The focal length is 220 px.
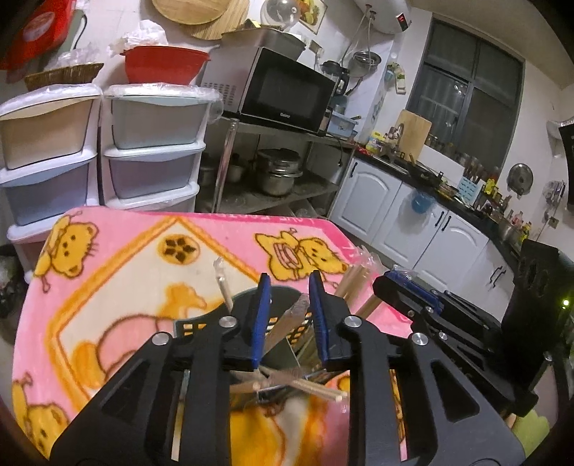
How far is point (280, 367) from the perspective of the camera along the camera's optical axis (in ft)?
0.670

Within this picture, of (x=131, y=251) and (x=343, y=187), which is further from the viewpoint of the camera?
(x=343, y=187)

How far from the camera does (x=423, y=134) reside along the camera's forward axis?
5.286 feet

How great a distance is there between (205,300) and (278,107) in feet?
2.273

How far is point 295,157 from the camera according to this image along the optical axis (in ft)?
3.675

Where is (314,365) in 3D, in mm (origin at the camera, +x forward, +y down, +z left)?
(229, 166, -34)

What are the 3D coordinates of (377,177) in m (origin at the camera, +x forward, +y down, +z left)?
(1.503, -0.372, -0.672)

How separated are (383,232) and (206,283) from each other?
1.527 metres

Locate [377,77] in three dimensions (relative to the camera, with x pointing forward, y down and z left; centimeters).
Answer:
(147.6, -130.9, -79.1)

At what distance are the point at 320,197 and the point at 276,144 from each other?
558 mm

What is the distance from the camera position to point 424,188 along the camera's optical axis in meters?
1.307

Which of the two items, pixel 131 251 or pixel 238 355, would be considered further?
pixel 131 251

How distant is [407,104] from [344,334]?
2300mm

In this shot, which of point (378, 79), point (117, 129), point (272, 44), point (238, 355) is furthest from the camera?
point (378, 79)

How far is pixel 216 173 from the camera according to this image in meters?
0.977

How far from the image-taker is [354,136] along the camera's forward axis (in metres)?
1.594

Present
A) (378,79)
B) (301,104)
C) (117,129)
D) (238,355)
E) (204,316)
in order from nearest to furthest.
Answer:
1. (238,355)
2. (204,316)
3. (117,129)
4. (301,104)
5. (378,79)

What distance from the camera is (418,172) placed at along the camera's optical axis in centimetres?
131.6

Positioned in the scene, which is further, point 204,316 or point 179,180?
point 179,180

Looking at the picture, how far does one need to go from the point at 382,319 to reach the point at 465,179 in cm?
189.7

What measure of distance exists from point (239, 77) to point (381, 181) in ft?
4.069

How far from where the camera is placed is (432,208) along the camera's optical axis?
1316 mm

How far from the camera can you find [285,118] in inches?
30.35
